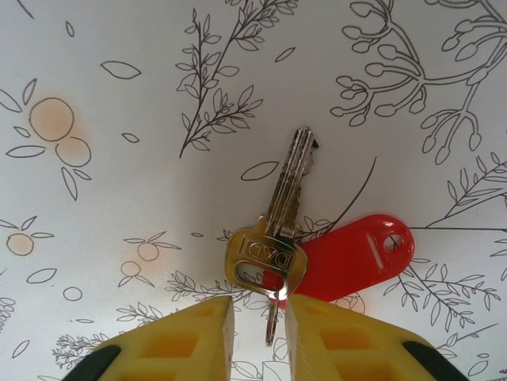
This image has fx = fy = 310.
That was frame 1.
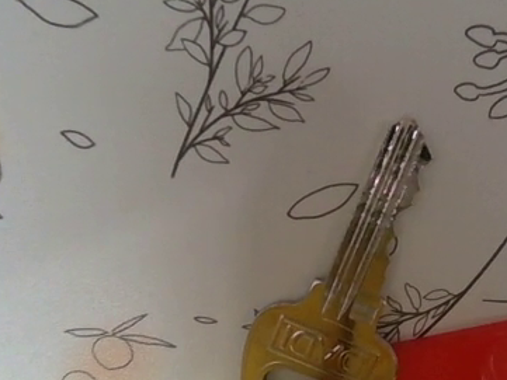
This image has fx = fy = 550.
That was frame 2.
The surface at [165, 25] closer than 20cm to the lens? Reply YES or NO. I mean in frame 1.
YES

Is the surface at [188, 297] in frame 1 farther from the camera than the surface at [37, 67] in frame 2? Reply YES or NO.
YES

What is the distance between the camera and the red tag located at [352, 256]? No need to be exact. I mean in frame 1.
10cm

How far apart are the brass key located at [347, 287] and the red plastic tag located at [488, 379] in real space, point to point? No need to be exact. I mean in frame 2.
3cm

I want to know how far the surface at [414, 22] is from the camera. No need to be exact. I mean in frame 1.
8cm

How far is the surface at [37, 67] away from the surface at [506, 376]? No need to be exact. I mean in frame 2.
9cm

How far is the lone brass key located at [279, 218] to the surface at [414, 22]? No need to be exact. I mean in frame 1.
6cm

